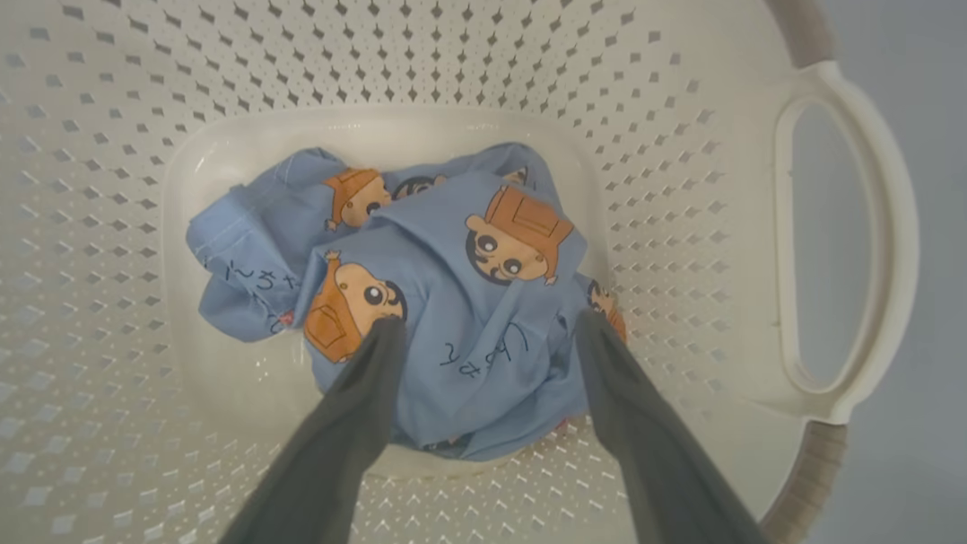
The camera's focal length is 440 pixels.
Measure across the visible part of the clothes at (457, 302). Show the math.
Physical size ≈ 19.2 cm
Edges: (201, 309), (612, 299)
Size in pixels = √((612 - 201)² + (309 - 299)²) = 411 px
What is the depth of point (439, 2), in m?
0.17
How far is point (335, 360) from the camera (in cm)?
19.0
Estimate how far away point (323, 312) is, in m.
0.19
